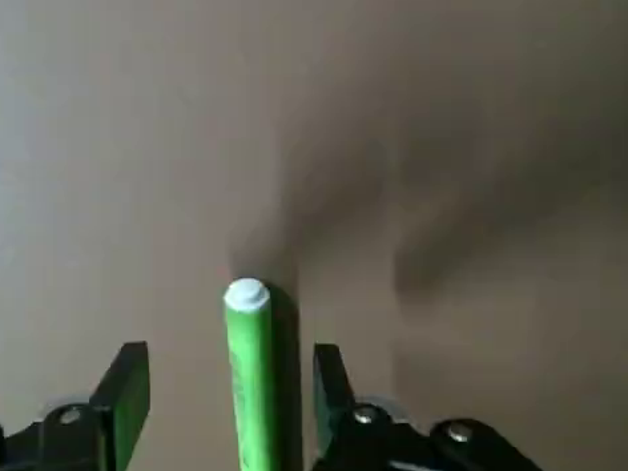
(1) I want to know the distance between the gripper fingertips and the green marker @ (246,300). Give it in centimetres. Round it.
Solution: 2
